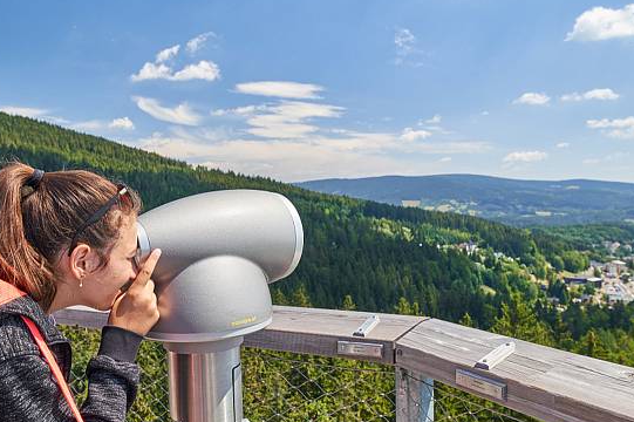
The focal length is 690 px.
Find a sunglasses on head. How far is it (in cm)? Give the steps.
Pixel: (101, 216)
Endpoints: (68, 252), (127, 188)
Apparent span = √((127 − 68)² + (252 − 188)²) = 87 px
Real span ≈ 12.5 cm
Depth = focal length × real span ÷ apparent span = 690 × 12.5 ÷ 87 = 99.1 cm
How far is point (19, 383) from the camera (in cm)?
85.8
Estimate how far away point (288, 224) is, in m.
1.065
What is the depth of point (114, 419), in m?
0.946
